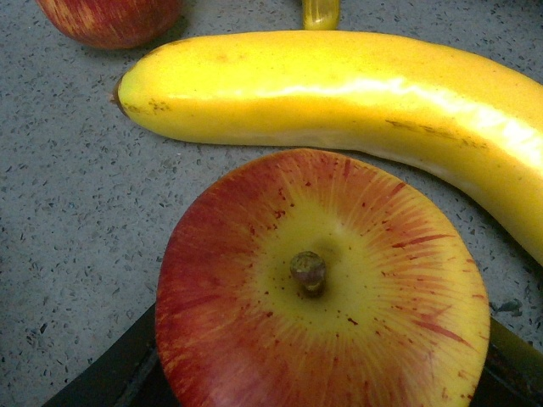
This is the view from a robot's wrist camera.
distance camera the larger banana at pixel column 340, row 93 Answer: 111 mm.
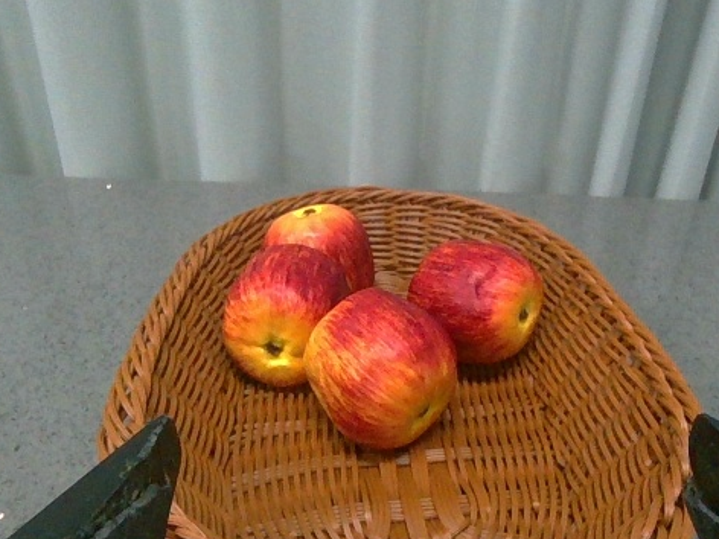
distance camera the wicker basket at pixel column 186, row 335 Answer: 309 mm.
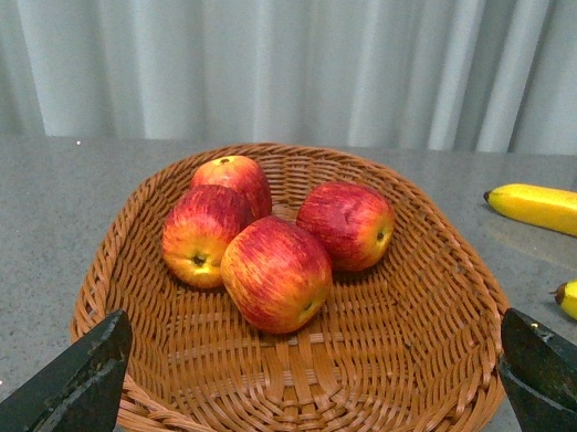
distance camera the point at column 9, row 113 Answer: 663 mm.
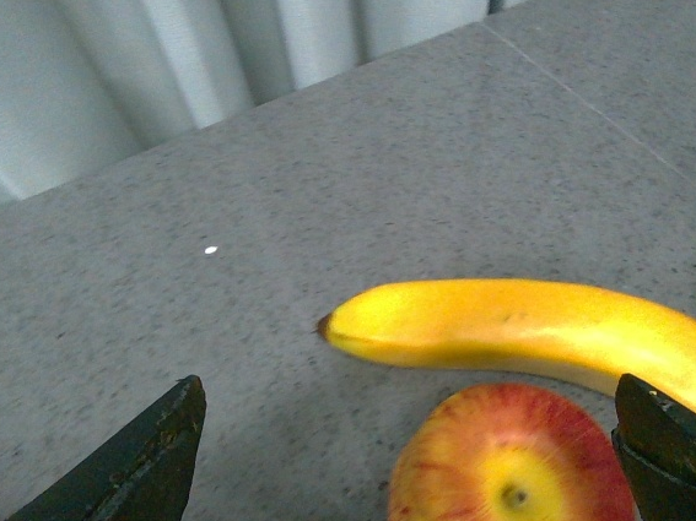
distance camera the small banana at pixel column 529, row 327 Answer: 186 mm.
